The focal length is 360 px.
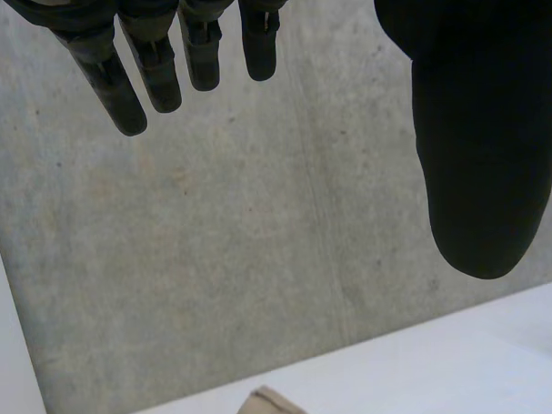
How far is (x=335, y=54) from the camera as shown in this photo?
69.8cm

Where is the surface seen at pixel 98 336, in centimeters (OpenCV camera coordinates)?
(-32.0, 23.4, 63.2)

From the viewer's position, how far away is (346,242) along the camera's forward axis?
718 millimetres

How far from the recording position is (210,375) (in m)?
0.673

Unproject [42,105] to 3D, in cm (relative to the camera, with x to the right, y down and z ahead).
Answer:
(-39.7, -17.3, 60.1)

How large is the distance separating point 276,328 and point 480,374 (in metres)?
0.352

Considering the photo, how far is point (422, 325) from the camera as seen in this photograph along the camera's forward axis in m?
0.745

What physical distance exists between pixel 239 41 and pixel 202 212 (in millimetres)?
322

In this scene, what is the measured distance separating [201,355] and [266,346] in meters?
0.127

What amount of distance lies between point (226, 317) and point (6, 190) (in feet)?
1.447

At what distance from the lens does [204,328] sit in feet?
2.192

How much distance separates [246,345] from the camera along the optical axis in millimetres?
686

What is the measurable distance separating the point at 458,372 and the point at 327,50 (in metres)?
0.615

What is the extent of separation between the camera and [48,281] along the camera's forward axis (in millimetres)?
612

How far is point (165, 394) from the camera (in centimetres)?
65.8

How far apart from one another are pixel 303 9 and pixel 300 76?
12.7cm

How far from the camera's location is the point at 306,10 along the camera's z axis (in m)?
0.684

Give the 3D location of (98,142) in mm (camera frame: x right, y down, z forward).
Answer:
(-310, -113, 620)
